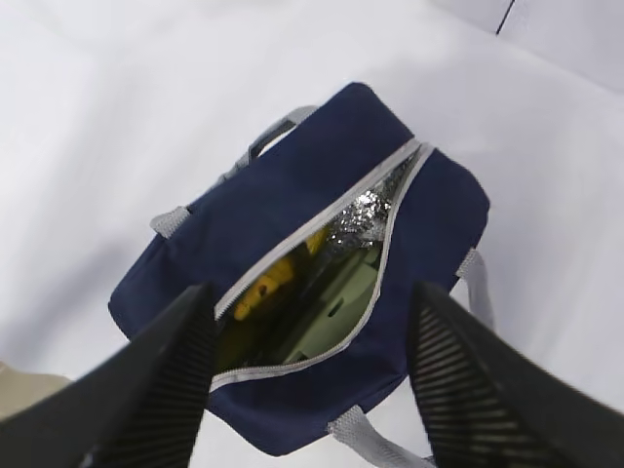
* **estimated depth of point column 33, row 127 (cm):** 48.0
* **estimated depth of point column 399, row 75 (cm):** 46.1
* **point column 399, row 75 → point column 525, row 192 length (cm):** 15.9
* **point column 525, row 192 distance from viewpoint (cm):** 42.7
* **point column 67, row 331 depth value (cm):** 43.4
